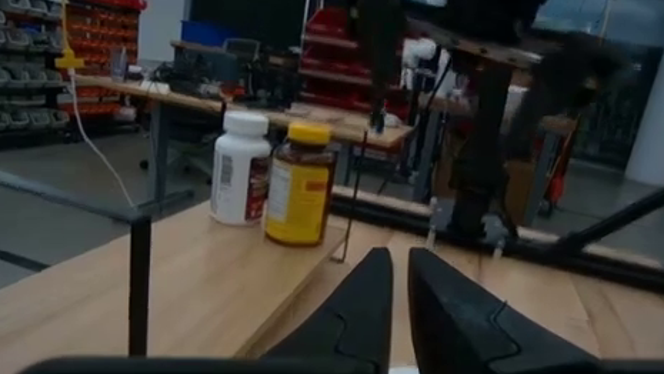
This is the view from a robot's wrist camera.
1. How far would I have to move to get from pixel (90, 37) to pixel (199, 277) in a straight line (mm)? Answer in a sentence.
The real-world distance between pixel (90, 37) and pixel (199, 277) is approximately 4458 mm.
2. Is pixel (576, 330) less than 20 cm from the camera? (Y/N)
N
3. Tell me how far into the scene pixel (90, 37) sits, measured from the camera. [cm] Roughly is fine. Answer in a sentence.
Along the camera's viewing axis, pixel (90, 37) is 418 cm out.
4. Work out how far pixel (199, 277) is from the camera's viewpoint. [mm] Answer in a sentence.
Along the camera's viewing axis, pixel (199, 277) is 436 mm out.
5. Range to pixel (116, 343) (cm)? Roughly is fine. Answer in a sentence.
From the lens, pixel (116, 343) is about 33 cm away.
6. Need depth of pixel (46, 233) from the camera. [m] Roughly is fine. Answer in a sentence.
Pixel (46, 233) is at a depth of 2.57 m.
